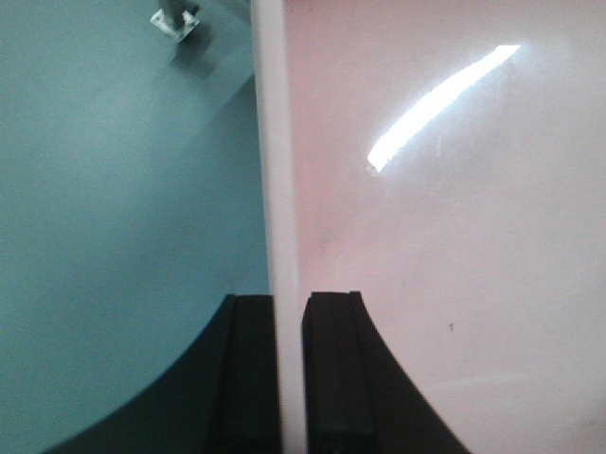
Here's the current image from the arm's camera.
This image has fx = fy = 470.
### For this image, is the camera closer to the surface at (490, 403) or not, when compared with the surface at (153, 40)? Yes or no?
yes

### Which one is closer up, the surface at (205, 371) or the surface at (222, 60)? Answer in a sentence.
In the depth comparison of the surface at (205, 371) and the surface at (222, 60), the closer one is the surface at (205, 371).

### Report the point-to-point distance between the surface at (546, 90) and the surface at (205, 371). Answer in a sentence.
The segment joining the surface at (546, 90) and the surface at (205, 371) has a length of 21.7 cm.

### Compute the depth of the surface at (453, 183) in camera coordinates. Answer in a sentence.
The surface at (453, 183) has a depth from the camera of 21.4 cm.

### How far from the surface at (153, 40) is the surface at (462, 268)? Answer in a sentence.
The surface at (462, 268) and the surface at (153, 40) are 150.4 cm apart.

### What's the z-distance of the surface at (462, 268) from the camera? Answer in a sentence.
The range from the camera to the surface at (462, 268) is 21.0 cm.

